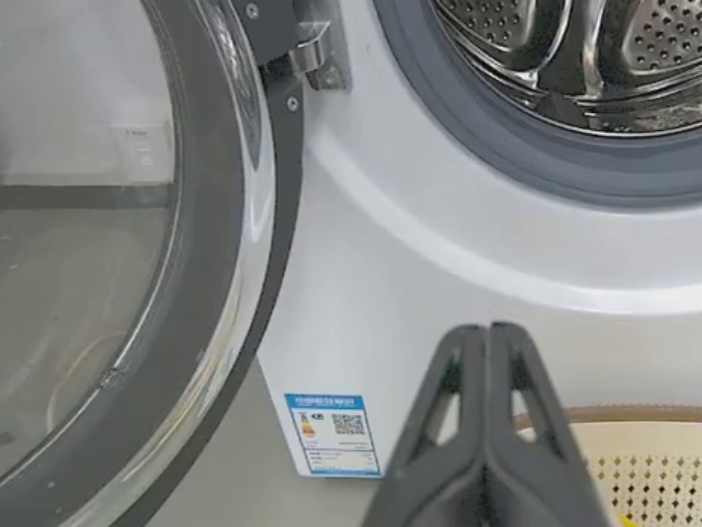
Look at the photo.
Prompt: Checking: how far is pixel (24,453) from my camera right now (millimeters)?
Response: 371 mm

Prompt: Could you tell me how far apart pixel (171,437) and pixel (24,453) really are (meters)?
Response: 0.089 m

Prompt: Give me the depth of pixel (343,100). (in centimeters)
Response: 49.2 cm

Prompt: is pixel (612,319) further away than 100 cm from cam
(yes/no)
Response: no

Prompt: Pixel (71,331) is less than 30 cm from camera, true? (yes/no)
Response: no

